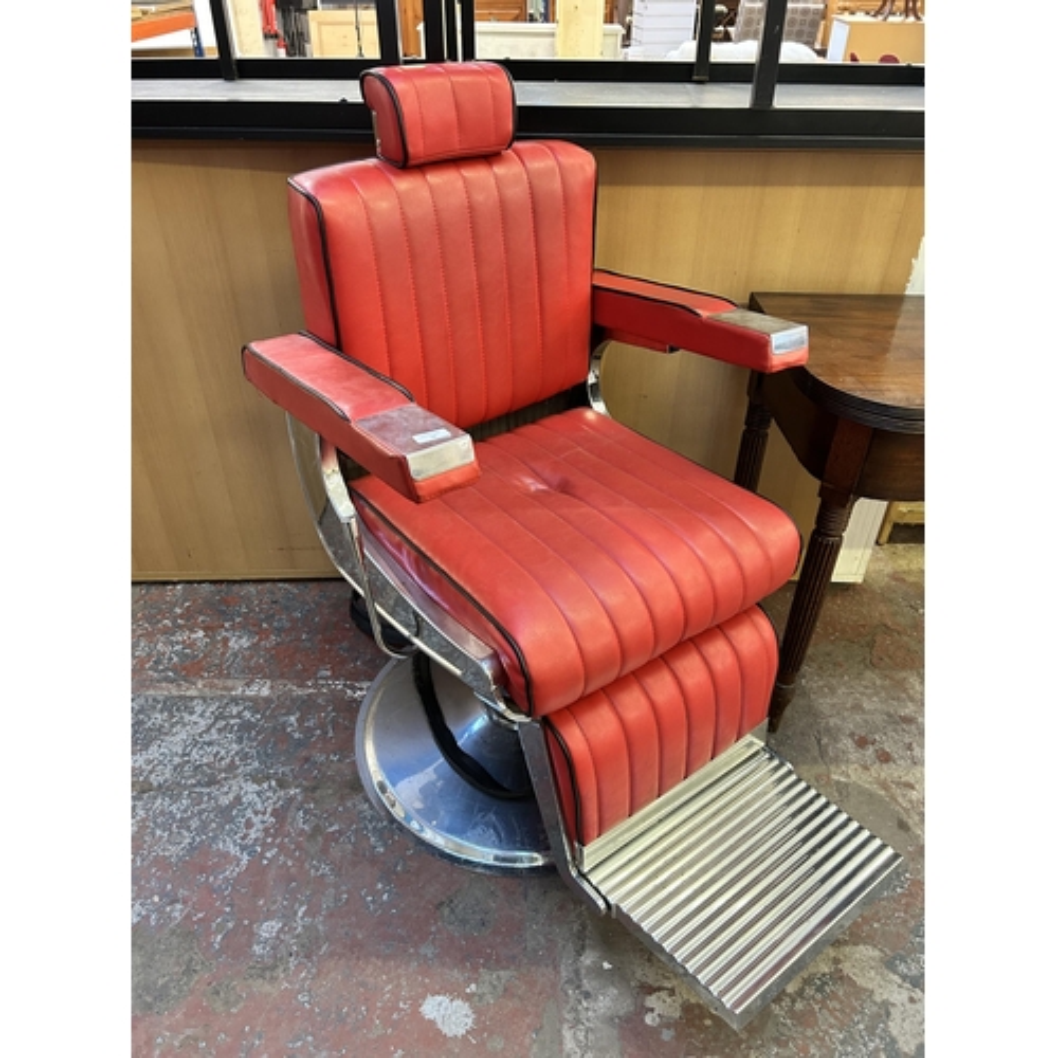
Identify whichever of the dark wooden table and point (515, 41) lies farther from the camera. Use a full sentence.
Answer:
Of the dark wooden table and point (515, 41), the more distant from the viewpoint is point (515, 41).
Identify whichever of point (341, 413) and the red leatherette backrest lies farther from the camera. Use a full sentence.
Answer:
Of point (341, 413) and the red leatherette backrest, the more distant from the viewpoint is the red leatherette backrest.
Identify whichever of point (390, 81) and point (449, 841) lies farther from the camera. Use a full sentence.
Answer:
Of point (390, 81) and point (449, 841), the more distant from the viewpoint is point (449, 841).
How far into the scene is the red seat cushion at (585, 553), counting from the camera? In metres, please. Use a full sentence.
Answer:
The red seat cushion at (585, 553) has a depth from the camera of 1.56 m.
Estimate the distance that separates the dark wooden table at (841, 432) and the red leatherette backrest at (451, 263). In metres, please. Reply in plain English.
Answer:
Straight-line distance, the dark wooden table at (841, 432) to the red leatherette backrest at (451, 263): 0.66 m.
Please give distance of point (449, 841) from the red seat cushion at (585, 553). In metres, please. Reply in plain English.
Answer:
Straight-line distance, point (449, 841) to the red seat cushion at (585, 553): 0.60 m.
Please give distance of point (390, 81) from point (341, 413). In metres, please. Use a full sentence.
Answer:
A straight line from point (390, 81) to point (341, 413) would be 0.52 m long.
